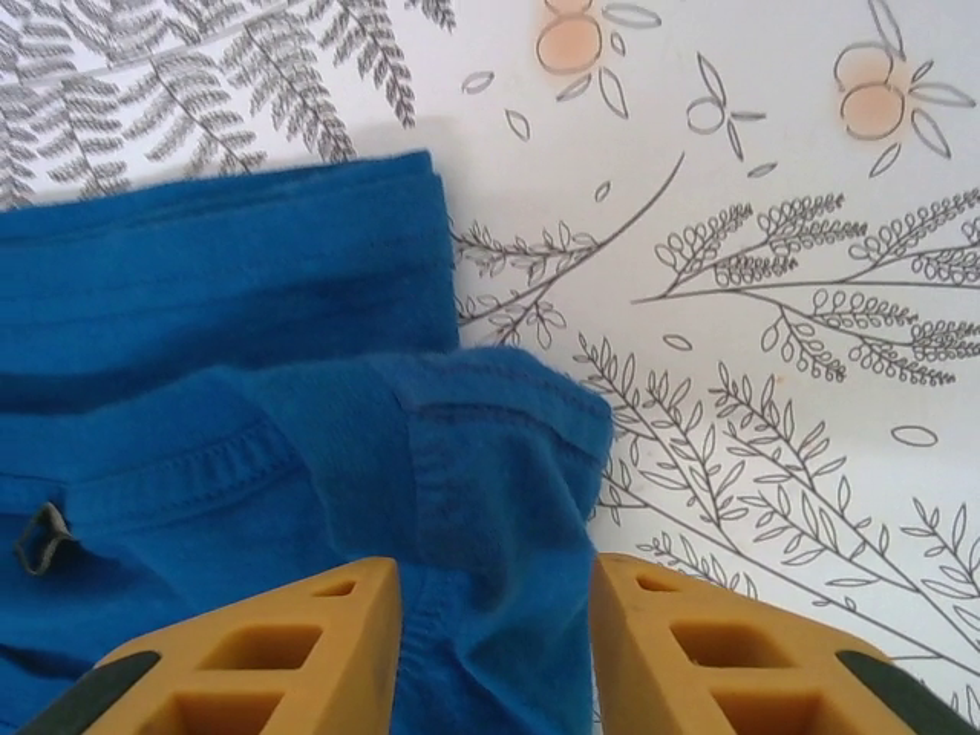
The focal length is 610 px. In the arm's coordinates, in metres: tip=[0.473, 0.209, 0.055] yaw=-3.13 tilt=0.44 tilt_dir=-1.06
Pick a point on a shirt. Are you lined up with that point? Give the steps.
Shirt: at (476, 461)
Spot straight below the gripper: (508, 560)
Error right in the picture ≈ -0.006 m
Error up in the picture ≈ 0.017 m
Picture right, in the arm's axes = (cos(yaw), sin(yaw)) = (cos(-3.13), sin(-3.13)) = (-1.000, -0.012)
Picture up, in the arm's axes = (-sin(yaw), cos(yaw)) = (0.012, -1.000)
Move = error right × picture right + error up × picture up = -0.006 × (-1.000, -0.012) + 0.017 × (0.012, -1.000) = (0.006, -0.017) m
Goal = tip + move = (0.473, 0.209) + (0.006, -0.017) = (0.479, 0.192) m
Length of the move = √(0.006² + (-0.017)²) = 0.018 m
Lined up (within 0.02 m)? 0.018 < 0.02, so yes
